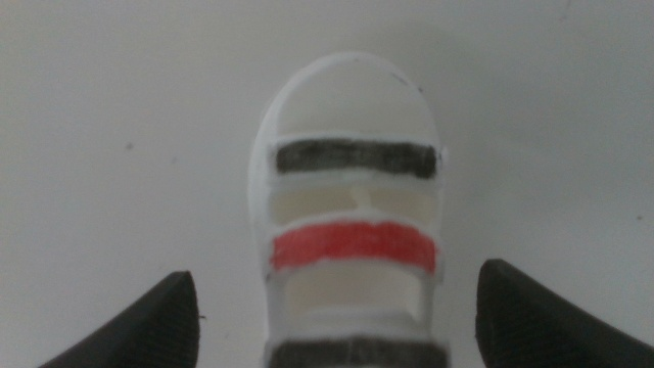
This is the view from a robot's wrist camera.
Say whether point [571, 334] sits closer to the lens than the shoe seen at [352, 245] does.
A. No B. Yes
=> B
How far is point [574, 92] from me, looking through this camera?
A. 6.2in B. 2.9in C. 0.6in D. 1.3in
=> A
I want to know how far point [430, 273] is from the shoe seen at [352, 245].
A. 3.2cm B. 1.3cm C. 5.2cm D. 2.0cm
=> C
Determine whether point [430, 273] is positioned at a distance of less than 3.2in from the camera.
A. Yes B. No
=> B
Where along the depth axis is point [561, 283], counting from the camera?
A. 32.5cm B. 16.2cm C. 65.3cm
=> B
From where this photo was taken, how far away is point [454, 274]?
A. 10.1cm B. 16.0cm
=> B
